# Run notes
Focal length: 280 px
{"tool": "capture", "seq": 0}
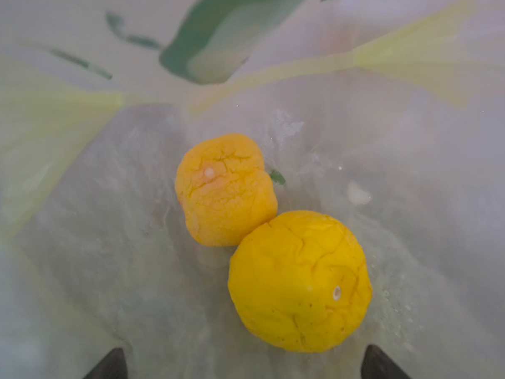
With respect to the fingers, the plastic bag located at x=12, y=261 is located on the left.
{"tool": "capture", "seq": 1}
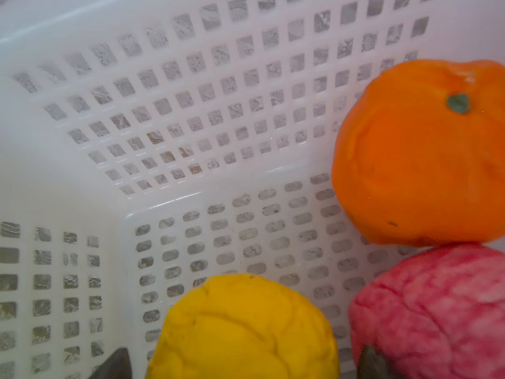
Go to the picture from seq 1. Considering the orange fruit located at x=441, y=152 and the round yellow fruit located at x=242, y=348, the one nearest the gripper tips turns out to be the round yellow fruit.
